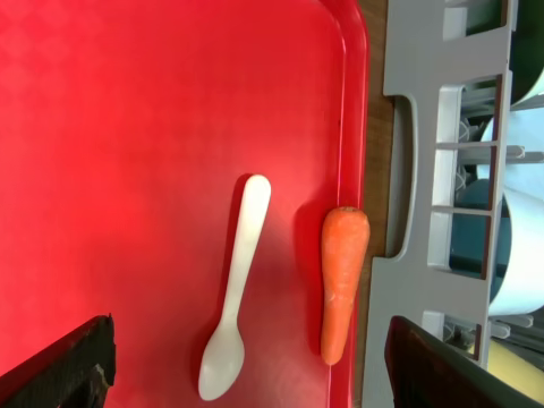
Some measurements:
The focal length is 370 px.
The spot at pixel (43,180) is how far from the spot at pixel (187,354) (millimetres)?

139 millimetres

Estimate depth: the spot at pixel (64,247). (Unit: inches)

7.5 inches

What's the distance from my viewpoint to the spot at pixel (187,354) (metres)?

0.239 metres

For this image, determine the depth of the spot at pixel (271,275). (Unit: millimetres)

277 millimetres

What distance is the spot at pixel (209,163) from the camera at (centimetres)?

24.0 centimetres

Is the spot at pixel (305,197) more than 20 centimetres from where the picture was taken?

Yes

